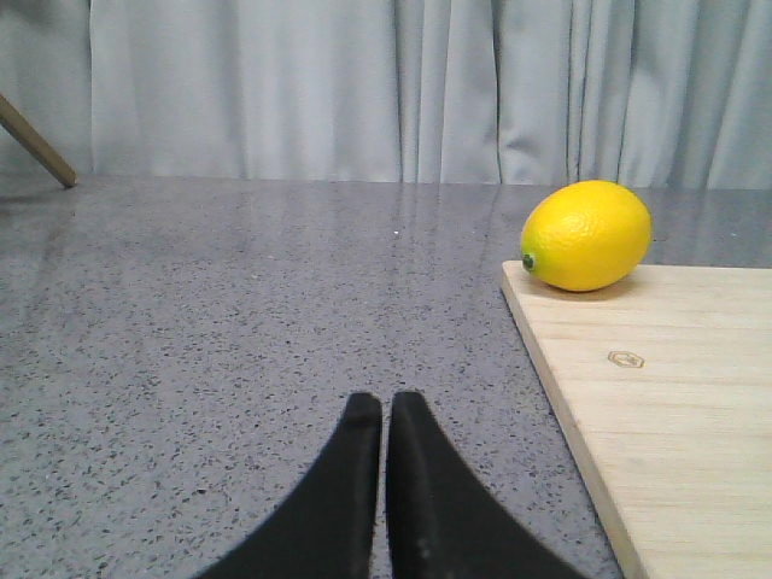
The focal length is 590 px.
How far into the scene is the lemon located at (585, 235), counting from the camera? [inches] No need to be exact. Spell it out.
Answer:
fourteen inches
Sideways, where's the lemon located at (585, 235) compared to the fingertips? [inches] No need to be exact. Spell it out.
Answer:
right by five inches
